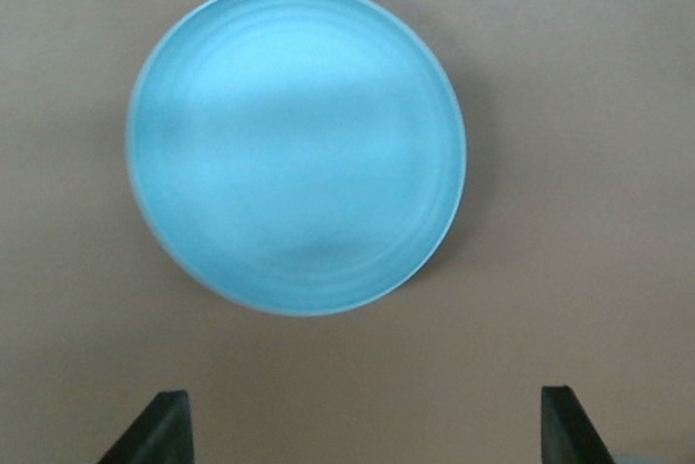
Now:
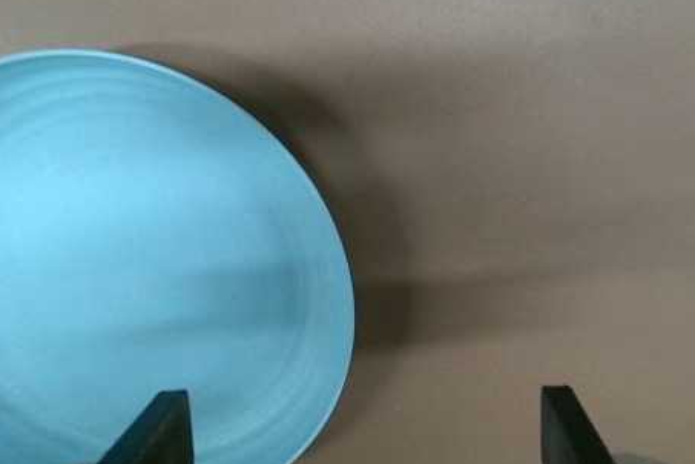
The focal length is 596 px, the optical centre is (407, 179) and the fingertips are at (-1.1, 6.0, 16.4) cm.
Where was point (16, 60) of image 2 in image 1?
out of view
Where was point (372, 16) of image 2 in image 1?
out of view
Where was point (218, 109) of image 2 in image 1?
[381, 28]
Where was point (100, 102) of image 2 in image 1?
[295, 20]
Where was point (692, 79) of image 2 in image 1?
out of view
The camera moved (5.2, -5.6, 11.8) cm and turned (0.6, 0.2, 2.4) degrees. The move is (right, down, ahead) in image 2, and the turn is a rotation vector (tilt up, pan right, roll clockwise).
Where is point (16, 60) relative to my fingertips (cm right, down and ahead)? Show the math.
Same point in image 1: out of view, so can't triangulate
Depth by eye ≈ 21.8 cm
Right of the camera ≈ -14.5 cm
Down from the camera ≈ -4.4 cm
From the fingertips = (right, down, depth) − fingertips = (-14.5, -4.4, 21.8) − (-1.1, 6.0, 16.4) = (-13.4, -10.4, 5.4) cm
Between the fingers? no
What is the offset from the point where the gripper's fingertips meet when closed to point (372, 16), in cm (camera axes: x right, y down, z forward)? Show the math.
Same point in image 1: out of view, so can't triangulate
Depth by eye ≈ 22.6 cm
Right of the camera = (x − centre x) × depth ÷ focal length = (372 − 407) × 22.6 ÷ 596 = -1.3 cm
Down from the camera = (y − centre y) × depth ÷ focal length = (16 − 179) × 22.6 ÷ 596 = -6.2 cm
From the fingertips = (right, down, depth) − fingertips = (-1.3, -6.2, 22.6) − (-1.1, 6.0, 16.4) = (-0.2, -12.2, 6.2) cm
Between the fingers? no
